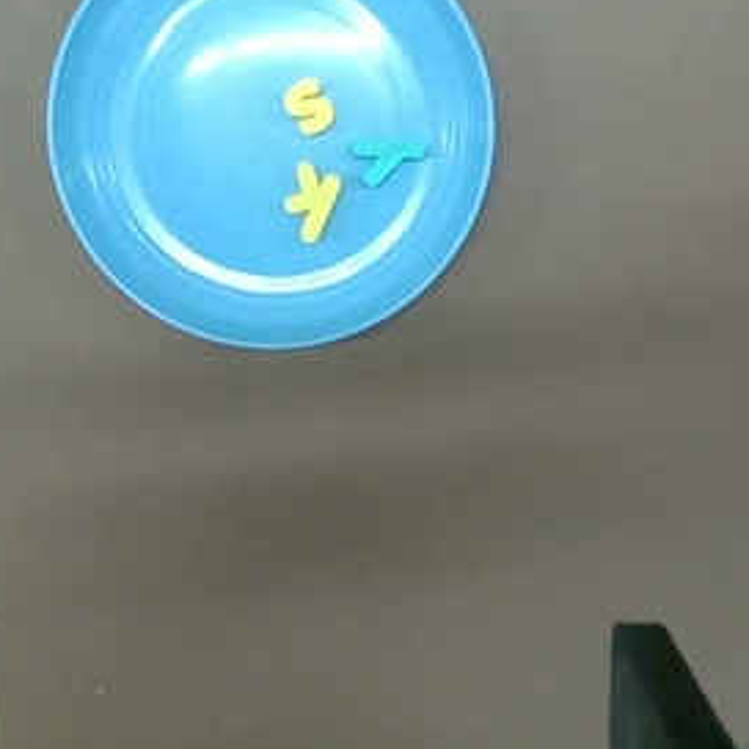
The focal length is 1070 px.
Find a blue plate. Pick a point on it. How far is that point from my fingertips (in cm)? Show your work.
Where the fingertips would meet: at (299, 646), depth ≈ 16.4 cm
Blue plate: at (117, 210), depth ≈ 48.4 cm
Forward = object depth - fingertip depth = 48.4 - 16.4 = 32.0 cm
Right of the fingertips ≈ -10.3 cm
Down from the fingertips ≈ -7.7 cm
Straight-line distance = sqrt(forward^2 + right^2 + down^2) = sqrt(32.0^2 + (-10.3)^2 + (-7.7)^2) = 34.5 cm
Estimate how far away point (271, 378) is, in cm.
50.9
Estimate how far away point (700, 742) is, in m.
0.116
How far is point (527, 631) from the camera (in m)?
0.526
